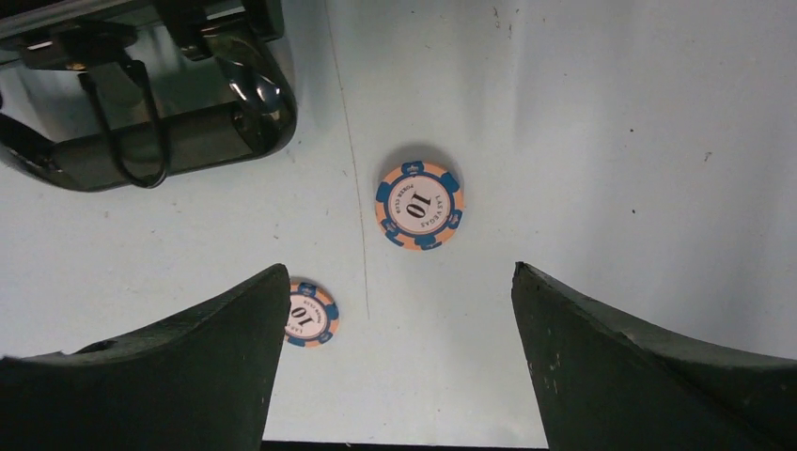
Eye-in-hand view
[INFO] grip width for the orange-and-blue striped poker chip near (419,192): 4.0 cm
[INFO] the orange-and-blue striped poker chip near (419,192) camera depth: 18.1 cm
